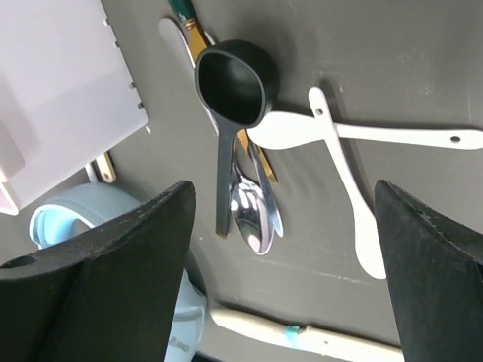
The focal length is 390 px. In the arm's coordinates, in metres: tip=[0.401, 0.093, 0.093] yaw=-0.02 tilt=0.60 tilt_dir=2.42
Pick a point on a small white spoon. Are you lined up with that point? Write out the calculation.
Small white spoon: pixel (367, 240)
Going straight down, the gripper lands at: (351, 113)
Gap right in the picture ≈ 0.019 m
Gap up in the picture ≈ -0.081 m
Picture right, in the arm's axes = (cos(yaw), sin(yaw)) = (cos(-0.02), sin(-0.02)) = (1.000, -0.020)
Picture up, in the arm's axes = (-sin(yaw), cos(yaw)) = (0.020, 1.000)
Move = gap right × picture right + gap up × picture up = 0.019 × (1.000, -0.020) + (-0.081) × (0.020, 1.000) = (0.017, -0.081) m
New position = tip + move = (0.401, 0.093) + (0.017, -0.081) = (0.418, 0.012) m
Distance to move = √(0.017² + (-0.081)²) = 0.083 m
Lined up (within 0.02 m)? 0.083 ≥ 0.02, so no
